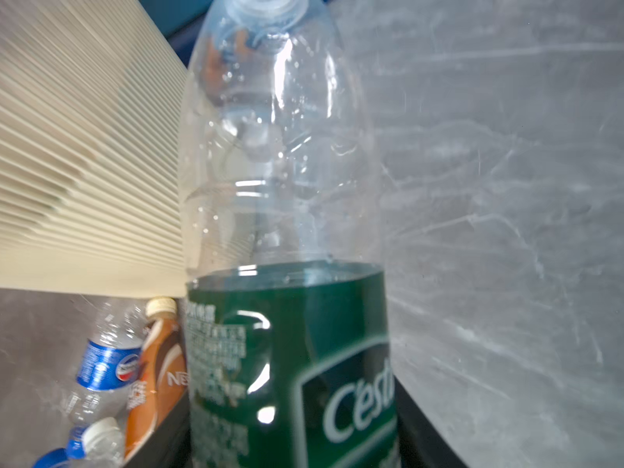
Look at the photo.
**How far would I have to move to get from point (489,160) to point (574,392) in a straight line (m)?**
0.188 m

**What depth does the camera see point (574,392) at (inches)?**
7.9 in

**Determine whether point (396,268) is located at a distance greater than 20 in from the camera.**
no

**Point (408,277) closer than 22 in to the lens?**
yes

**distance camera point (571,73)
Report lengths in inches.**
10.7 in

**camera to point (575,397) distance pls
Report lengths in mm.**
200 mm

